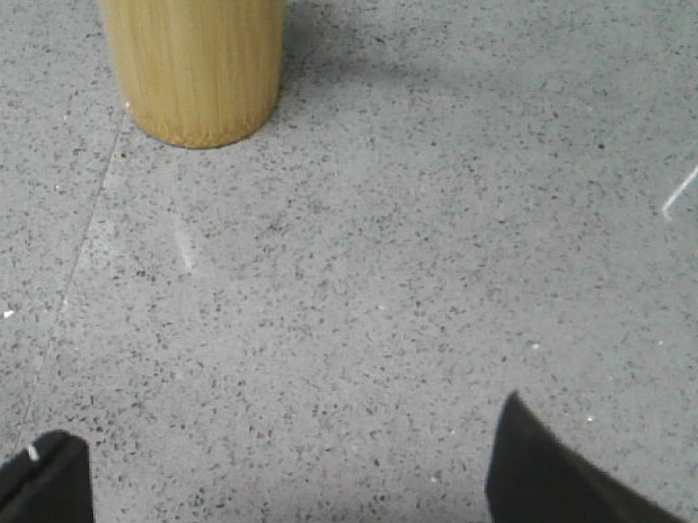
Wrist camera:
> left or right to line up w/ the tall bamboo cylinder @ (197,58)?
left
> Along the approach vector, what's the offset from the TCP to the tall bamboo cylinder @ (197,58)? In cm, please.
18
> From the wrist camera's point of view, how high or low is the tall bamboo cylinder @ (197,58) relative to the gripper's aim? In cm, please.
7 up
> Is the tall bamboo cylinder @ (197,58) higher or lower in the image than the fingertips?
higher
